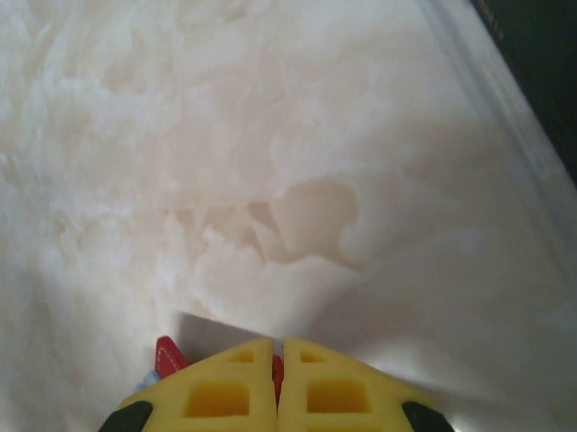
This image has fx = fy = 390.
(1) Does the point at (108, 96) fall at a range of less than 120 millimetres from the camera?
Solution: No.
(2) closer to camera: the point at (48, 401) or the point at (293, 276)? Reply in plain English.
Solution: It looks like the point at (293, 276) is nearer.
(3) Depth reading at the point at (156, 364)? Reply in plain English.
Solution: Around 152 millimetres.
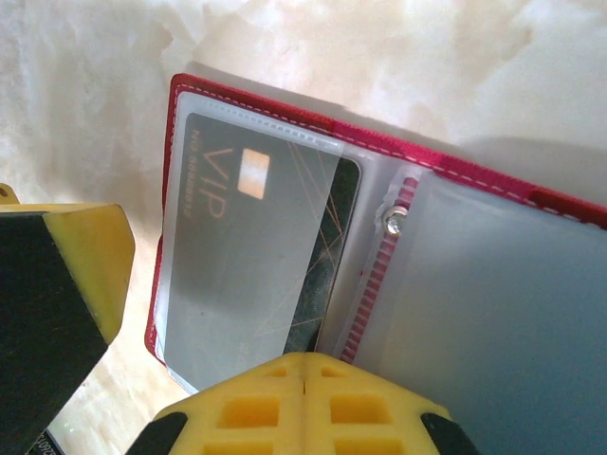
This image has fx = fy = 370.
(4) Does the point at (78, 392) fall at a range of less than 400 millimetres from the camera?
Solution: Yes.
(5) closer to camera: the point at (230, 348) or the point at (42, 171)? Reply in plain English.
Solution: It looks like the point at (230, 348) is nearer.
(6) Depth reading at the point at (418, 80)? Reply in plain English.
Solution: Around 75 millimetres.
